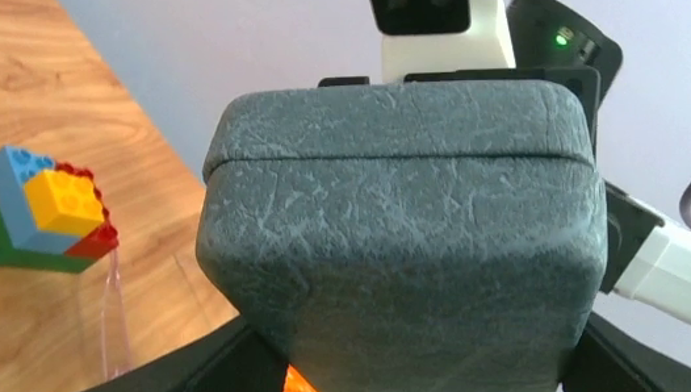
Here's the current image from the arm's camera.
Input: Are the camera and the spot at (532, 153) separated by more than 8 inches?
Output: No
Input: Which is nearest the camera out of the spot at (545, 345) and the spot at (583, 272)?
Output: spot at (583, 272)
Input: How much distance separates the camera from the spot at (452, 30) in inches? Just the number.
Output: 9.6
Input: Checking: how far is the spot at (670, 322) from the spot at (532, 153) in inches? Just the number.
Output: 28.8
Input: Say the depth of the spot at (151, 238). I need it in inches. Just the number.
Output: 20.4
